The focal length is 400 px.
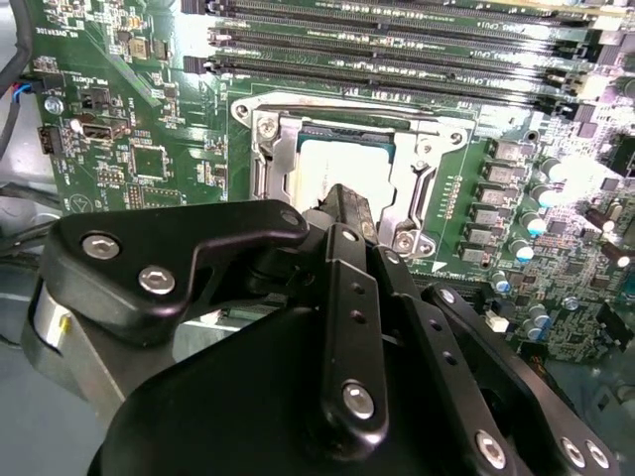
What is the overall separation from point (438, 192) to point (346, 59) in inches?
2.83

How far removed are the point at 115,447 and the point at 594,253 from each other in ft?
0.71

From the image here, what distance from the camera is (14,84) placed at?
0.16 meters

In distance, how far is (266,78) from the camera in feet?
0.54

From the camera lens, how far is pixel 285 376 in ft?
0.23

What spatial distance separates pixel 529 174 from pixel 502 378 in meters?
0.11

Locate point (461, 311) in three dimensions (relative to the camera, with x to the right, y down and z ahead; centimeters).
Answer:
(4.2, 2.2, 11.3)

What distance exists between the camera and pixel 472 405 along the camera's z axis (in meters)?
0.07

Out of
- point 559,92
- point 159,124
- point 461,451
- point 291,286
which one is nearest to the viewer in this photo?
point 461,451

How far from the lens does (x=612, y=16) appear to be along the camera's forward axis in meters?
0.13

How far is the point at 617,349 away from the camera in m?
0.20

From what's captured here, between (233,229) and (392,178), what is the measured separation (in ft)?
0.32

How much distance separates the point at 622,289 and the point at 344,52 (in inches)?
7.13

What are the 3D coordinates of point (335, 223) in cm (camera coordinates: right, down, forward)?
(0.6, -0.4, 12.3)

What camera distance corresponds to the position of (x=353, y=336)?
75mm

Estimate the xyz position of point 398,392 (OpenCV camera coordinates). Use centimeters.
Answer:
(1.6, 3.1, 7.7)

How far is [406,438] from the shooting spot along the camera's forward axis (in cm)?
6.8

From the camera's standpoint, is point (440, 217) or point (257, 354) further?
point (440, 217)

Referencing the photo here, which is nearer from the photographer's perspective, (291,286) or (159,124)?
(291,286)

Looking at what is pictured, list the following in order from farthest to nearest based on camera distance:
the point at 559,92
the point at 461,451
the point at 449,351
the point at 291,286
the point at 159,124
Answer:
the point at 159,124 → the point at 559,92 → the point at 291,286 → the point at 449,351 → the point at 461,451

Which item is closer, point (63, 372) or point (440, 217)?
point (63, 372)

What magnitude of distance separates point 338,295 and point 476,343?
0.04m

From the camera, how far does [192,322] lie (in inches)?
8.75
